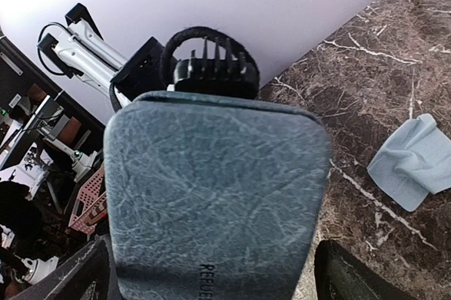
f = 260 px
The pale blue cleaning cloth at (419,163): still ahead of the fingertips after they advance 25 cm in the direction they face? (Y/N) N
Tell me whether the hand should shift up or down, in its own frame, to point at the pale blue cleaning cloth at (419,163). down
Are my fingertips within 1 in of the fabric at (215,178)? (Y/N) N
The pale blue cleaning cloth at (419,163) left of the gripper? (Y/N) N
